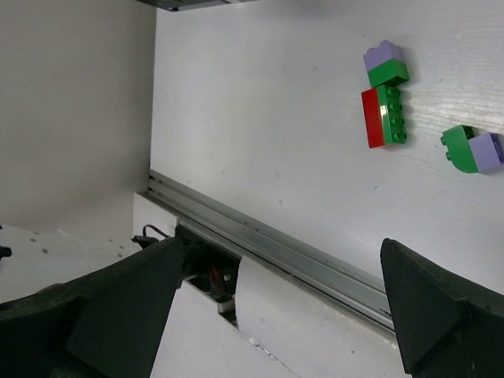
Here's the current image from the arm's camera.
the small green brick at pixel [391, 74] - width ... 26 mm.
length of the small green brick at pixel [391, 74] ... 42 mm.
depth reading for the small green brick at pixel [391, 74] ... 361 mm.
